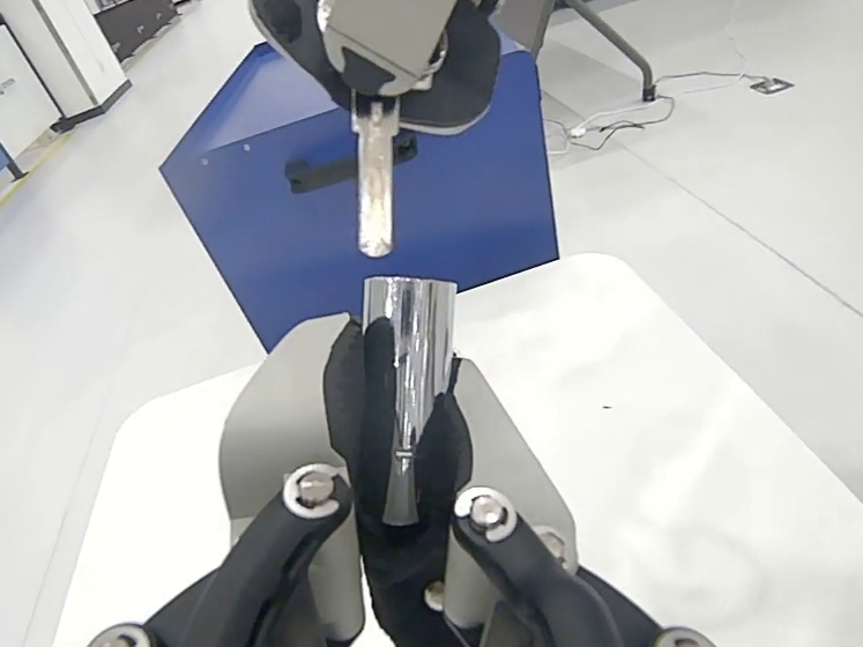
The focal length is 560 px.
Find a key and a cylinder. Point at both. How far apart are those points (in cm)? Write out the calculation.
Key: at (374, 117), depth ≈ 11.7 cm
Cylinder: at (416, 307), depth ≈ 11.7 cm
Gap in the image plane ≈ 4.2 cm
Depth gap = 11.7 − 11.7 = 0.0 cm
Total distance = √(gap in the image plane² + depth gap²) = √(4.2² + 0.0²) = 4.2 cm
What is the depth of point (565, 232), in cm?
183.0
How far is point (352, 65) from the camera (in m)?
0.108
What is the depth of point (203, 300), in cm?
209.8
